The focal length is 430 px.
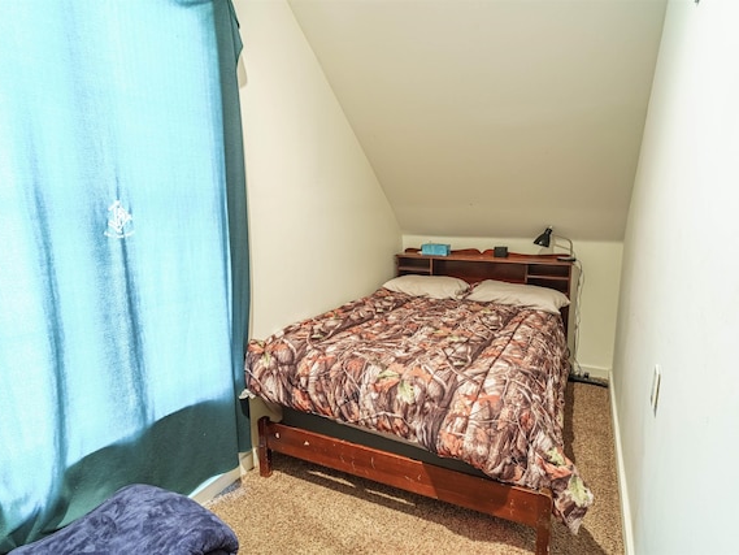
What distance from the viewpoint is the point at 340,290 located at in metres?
3.09

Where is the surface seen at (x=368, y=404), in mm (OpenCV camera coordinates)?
(-5, 552, 1848)

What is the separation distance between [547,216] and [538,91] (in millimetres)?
1161

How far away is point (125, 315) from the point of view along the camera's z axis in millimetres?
1612

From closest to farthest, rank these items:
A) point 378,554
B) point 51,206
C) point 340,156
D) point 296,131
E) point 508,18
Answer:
point 51,206
point 378,554
point 508,18
point 296,131
point 340,156

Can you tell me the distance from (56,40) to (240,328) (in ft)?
4.23

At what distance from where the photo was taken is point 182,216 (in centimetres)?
180

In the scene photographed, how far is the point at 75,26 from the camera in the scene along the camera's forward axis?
1405 millimetres

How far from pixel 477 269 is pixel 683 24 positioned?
254 cm

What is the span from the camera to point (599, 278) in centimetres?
338

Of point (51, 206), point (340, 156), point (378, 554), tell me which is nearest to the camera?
point (51, 206)

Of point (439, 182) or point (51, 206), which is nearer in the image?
point (51, 206)

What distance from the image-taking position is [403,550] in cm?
172

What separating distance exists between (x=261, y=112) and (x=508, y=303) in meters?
2.14

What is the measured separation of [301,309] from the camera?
263 centimetres

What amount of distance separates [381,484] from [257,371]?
840mm

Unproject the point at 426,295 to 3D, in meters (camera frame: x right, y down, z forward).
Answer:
(0.46, 0.15, 3.41)

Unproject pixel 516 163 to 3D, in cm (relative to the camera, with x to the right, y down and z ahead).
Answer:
(101, -78, 291)

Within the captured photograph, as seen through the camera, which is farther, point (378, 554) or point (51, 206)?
point (378, 554)

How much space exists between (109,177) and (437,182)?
7.59ft

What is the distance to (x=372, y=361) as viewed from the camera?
1954 millimetres

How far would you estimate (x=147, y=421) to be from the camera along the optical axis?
1709 millimetres

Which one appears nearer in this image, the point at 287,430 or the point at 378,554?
the point at 378,554
